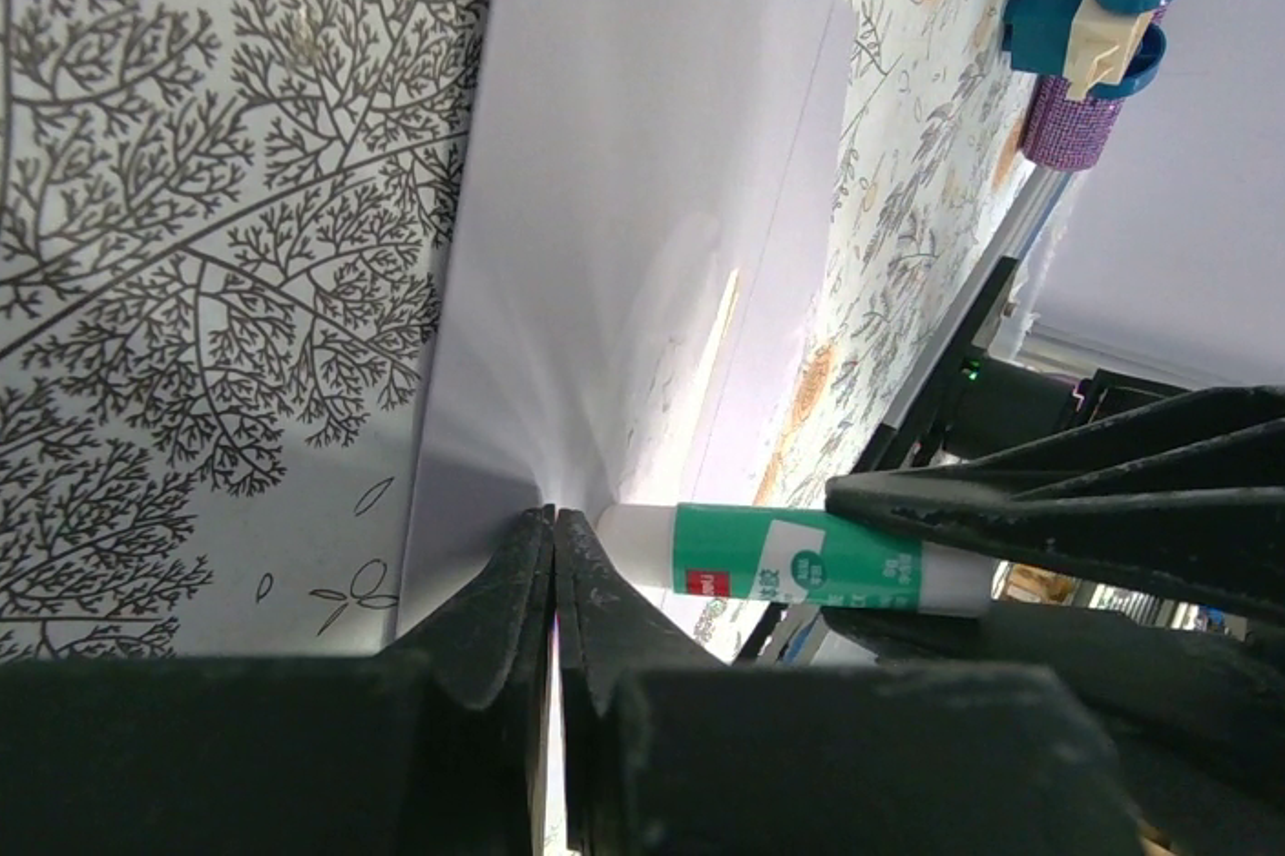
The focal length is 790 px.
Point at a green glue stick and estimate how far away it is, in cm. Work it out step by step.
Pixel: (794, 555)
Edge pixels: (794, 603), (800, 510)
Span in pixels = √((800 - 794)² + (603 - 510)²) = 93 px
True span ≈ 1.8 cm
Distance from the camera = focal length × true span / span in pixels = 790 × 1.8 / 93 = 15.3 cm
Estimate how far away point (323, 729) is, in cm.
3.2
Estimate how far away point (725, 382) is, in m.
0.206
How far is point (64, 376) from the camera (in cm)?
7.4
